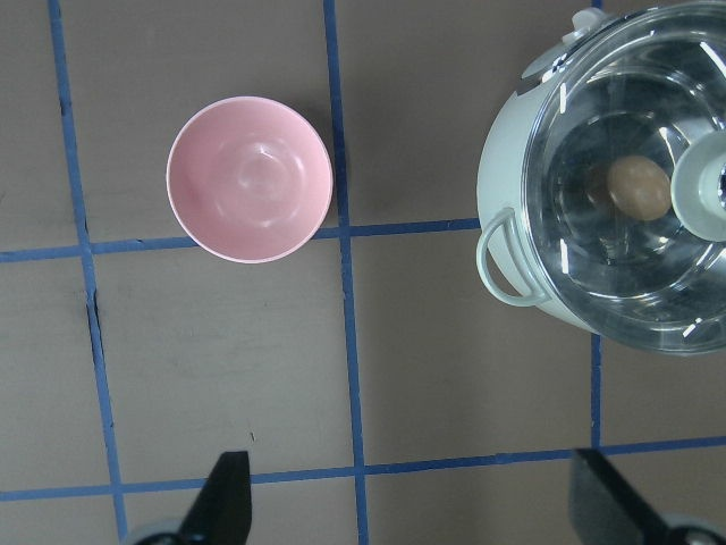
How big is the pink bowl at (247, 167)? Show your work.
Physical size: about 13.3 cm
Edges: (249, 97), (249, 262)
Size in the image = 262 - 97 = 165 px
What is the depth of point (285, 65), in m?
0.468
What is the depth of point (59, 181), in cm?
47.4
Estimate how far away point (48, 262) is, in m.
0.484
